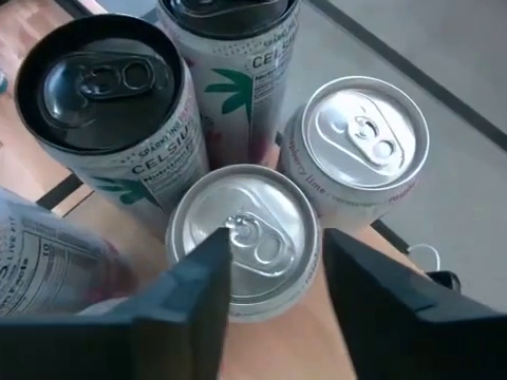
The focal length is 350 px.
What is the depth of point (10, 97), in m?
0.463
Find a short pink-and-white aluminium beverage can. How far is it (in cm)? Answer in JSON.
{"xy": [247, 251], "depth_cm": 13.1}
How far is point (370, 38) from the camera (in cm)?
160.5
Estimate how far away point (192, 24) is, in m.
0.128
